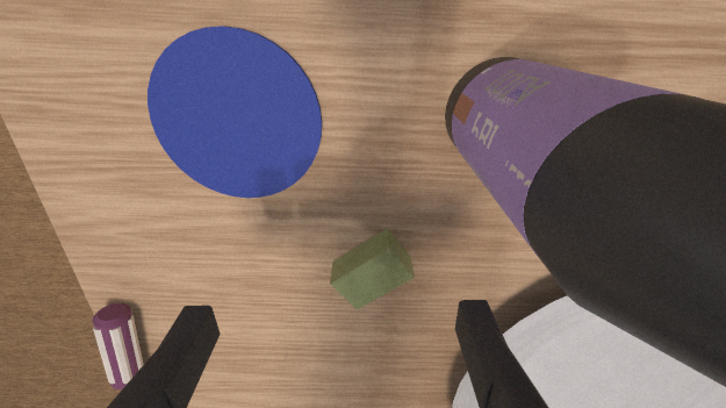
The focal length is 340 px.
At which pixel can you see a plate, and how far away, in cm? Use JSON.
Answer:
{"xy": [599, 367], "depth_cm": 25.7}

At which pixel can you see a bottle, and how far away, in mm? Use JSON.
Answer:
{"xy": [615, 197], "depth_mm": 62}

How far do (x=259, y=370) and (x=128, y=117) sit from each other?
0.200 metres

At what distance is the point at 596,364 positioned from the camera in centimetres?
25.5

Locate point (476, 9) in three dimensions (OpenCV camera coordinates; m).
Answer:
(0.051, -0.086, 0.149)

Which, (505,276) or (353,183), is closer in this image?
(353,183)

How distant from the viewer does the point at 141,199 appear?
19.4 cm

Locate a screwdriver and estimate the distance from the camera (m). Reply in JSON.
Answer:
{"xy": [117, 343], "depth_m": 0.221}

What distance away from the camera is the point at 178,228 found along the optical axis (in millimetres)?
204

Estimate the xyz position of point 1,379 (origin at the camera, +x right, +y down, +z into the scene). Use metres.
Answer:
(-1.853, 0.899, 1.746)

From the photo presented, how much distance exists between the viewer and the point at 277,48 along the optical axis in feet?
0.503

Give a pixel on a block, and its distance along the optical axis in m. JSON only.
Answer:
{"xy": [372, 270], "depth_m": 0.190}

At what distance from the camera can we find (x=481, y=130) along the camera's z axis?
120 millimetres

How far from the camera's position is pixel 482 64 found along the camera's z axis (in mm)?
156

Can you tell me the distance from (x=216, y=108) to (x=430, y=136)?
10.8 cm

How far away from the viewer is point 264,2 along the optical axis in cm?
14.8

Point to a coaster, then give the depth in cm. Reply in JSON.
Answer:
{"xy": [235, 112], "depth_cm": 16.7}

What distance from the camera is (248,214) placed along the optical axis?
7.83 inches

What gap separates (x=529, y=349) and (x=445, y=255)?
0.103 meters

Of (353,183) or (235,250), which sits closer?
(353,183)

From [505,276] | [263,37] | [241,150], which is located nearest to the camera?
[263,37]

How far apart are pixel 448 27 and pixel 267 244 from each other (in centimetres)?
15.4
